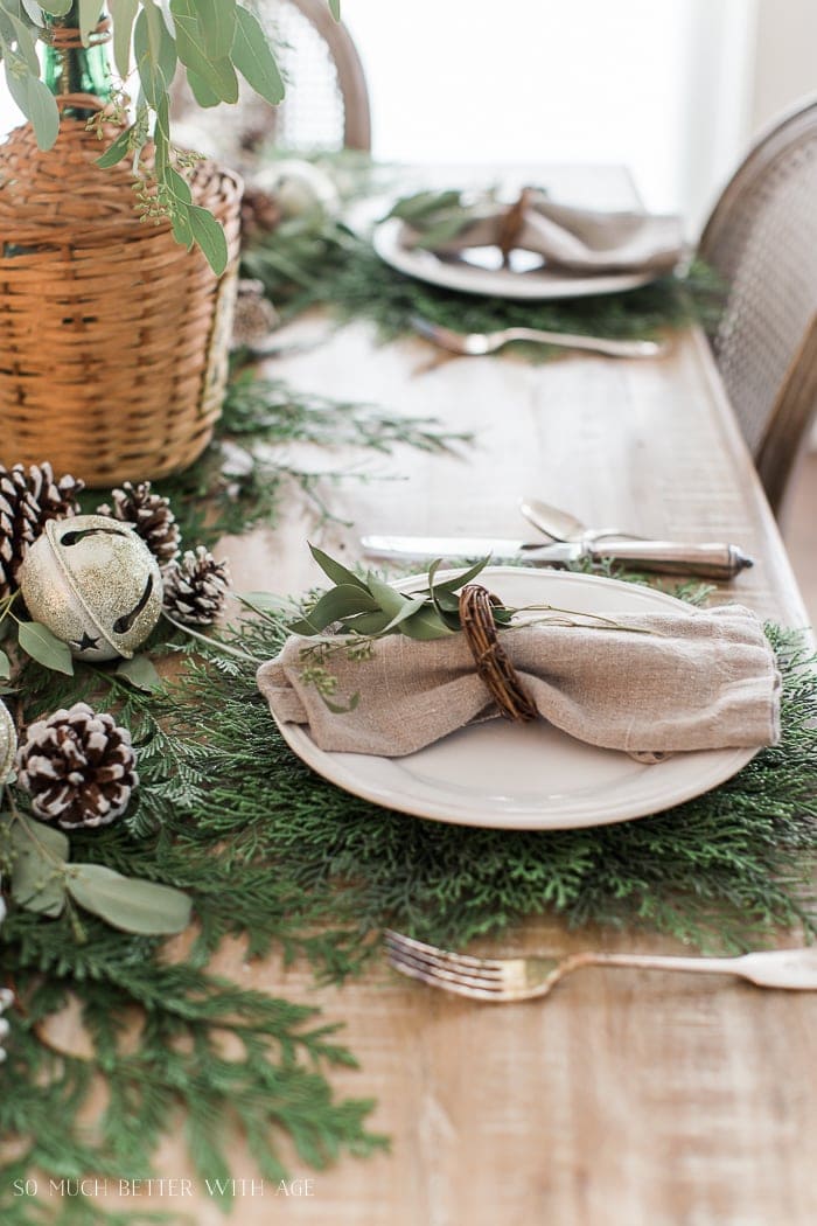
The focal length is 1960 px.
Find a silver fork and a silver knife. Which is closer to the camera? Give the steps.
Silver fork: pixel (530, 335), depth ≈ 160.3 cm
Silver knife: pixel (570, 550), depth ≈ 124.2 cm
Comparison: 124.2 < 160.3
Closer: silver knife
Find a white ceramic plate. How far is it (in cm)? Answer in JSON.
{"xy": [528, 751], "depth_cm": 103.5}
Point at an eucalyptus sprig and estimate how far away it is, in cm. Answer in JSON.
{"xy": [402, 614], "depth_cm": 103.8}
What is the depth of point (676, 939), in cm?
95.3
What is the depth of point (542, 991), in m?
0.924
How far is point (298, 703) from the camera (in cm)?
103.3
